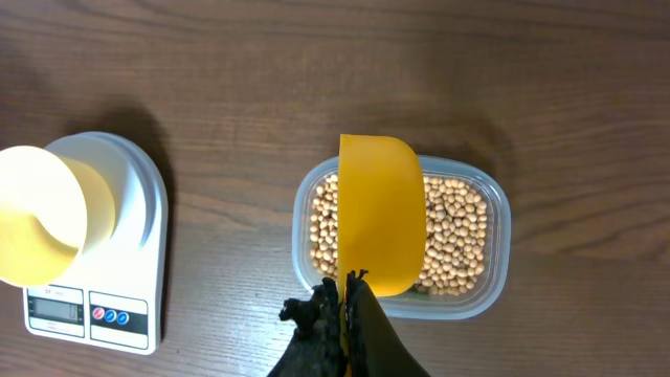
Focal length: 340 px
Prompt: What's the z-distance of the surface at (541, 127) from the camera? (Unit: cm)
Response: Around 30.6 centimetres

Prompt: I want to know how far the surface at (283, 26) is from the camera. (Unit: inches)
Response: Around 13.2 inches

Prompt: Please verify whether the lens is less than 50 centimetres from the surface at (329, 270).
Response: Yes

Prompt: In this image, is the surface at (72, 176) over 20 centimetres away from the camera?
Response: Yes

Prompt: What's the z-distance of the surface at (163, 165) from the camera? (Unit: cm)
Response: Around 35.5 centimetres

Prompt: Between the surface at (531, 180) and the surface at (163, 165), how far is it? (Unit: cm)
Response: Around 36.1 centimetres

